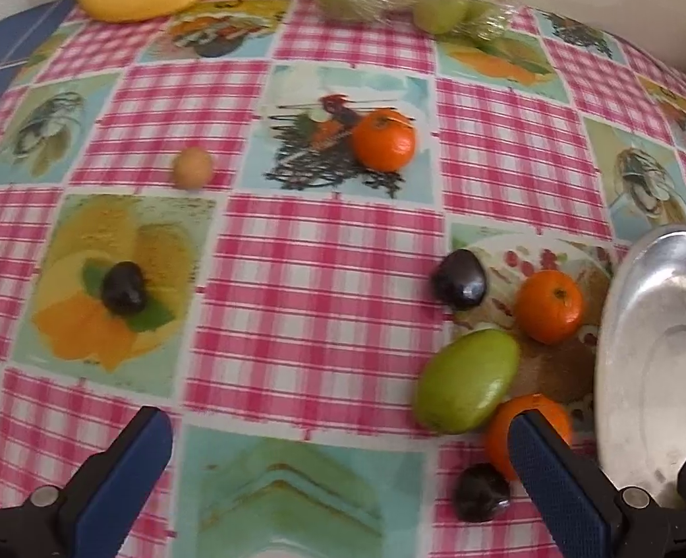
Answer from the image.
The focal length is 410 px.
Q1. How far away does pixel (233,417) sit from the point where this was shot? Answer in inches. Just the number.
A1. 6.9

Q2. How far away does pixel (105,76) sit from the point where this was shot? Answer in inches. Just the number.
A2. 10.6

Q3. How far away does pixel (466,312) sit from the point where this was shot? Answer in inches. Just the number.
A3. 8.0

